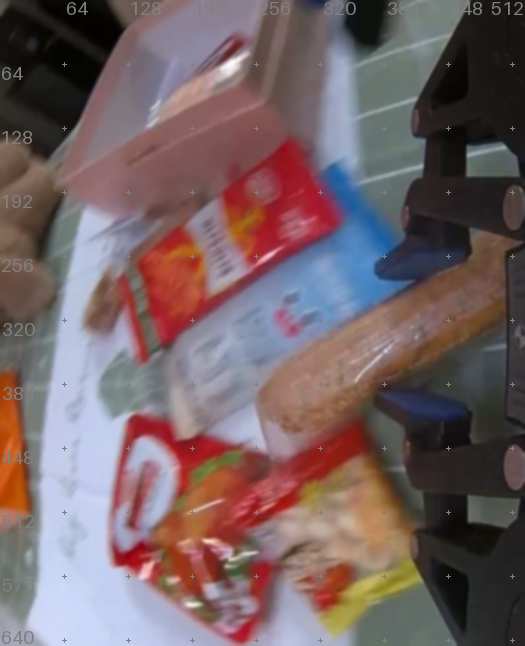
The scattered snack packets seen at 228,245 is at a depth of 22.7 cm.
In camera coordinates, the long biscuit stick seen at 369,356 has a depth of 14.7 cm.
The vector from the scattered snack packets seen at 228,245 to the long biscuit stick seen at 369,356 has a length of 11.0 cm.
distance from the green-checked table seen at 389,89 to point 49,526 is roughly 41.4 cm
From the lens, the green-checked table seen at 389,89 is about 22.6 cm away.
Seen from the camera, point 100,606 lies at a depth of 25.5 cm.
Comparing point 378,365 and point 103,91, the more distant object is point 103,91.
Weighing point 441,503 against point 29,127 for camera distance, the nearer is point 441,503.
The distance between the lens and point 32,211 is 43.6 cm.
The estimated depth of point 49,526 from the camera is 31.8 cm.
